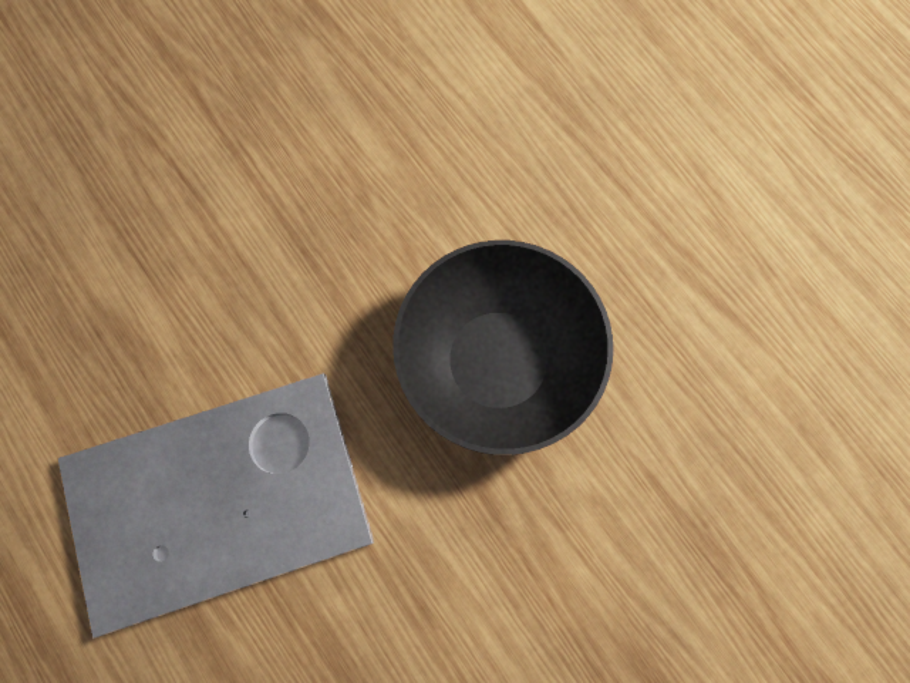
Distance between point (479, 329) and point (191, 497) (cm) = 18.7
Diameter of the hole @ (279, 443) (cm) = 3.4
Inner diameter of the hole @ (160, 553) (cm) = 0.8
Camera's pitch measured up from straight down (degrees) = 13
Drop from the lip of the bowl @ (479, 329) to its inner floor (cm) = 4.1
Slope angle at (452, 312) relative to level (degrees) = 39
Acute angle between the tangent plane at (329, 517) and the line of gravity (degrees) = 90
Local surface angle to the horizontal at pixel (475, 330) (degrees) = 0
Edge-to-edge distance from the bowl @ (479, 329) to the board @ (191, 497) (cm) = 4.8
